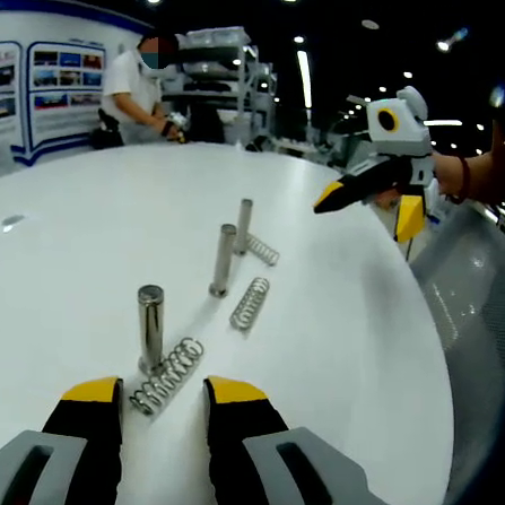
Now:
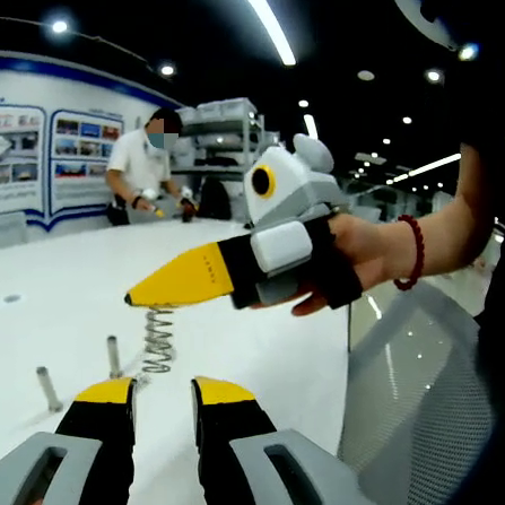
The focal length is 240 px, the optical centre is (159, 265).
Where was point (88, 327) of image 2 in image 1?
[138, 234]
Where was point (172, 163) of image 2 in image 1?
[161, 87]
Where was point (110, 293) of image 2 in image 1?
[143, 198]
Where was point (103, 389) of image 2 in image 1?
on the gripper
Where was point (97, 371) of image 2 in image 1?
[188, 288]
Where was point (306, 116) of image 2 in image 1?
[300, 53]
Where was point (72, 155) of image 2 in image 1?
[52, 86]
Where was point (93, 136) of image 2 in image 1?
[73, 65]
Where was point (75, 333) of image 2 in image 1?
[123, 244]
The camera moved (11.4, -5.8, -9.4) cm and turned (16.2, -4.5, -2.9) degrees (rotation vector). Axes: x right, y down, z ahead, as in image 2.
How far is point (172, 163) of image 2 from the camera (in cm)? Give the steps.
In image 1: (161, 87)
Lens distortion: too large to triangulate
Depth ~ 274.0 cm
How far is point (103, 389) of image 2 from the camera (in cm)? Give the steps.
In image 1: it moves with the camera, so can't triangulate
Depth ~ 8.7 cm
